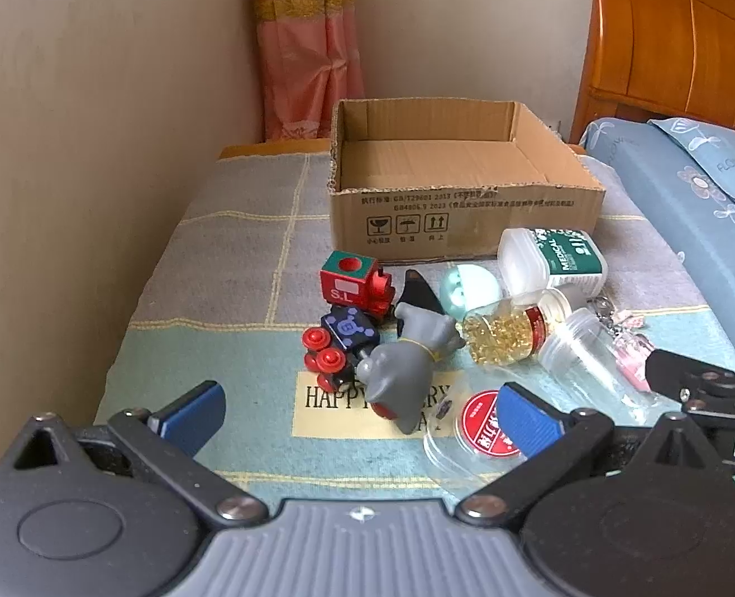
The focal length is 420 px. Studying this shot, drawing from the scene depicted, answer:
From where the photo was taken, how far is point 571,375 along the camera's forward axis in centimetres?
25.1

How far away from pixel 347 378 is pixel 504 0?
4.000ft

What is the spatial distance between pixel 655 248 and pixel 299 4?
793mm

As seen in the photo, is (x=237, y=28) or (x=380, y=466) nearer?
(x=380, y=466)

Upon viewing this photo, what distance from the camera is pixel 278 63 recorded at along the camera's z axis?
32.52 inches

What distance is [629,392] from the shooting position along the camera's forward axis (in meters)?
0.25

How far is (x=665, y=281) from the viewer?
0.35 metres

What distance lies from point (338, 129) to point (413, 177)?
10.1 cm

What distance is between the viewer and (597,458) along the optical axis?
0.08 meters

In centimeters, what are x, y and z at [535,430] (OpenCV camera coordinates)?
(4.8, 3.8, 10.8)

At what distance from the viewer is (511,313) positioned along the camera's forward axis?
273 mm

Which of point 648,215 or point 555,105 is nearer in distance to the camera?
point 648,215

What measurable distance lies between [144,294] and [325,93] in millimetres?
718

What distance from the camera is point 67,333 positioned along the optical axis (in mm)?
316

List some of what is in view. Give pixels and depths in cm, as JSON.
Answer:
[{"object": "wall", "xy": [60, 135], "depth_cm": 28.2}, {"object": "red toy train", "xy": [353, 283], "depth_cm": 29.5}, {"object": "curtain", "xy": [305, 41], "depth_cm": 77.6}, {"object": "red label", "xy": [481, 434], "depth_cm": 21.3}, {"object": "white medical jar", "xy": [554, 258], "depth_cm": 31.4}]

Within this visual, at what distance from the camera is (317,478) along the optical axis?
0.24 m

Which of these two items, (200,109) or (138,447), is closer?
(138,447)

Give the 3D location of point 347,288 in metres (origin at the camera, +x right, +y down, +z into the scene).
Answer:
(-0.014, -0.007, 0.301)
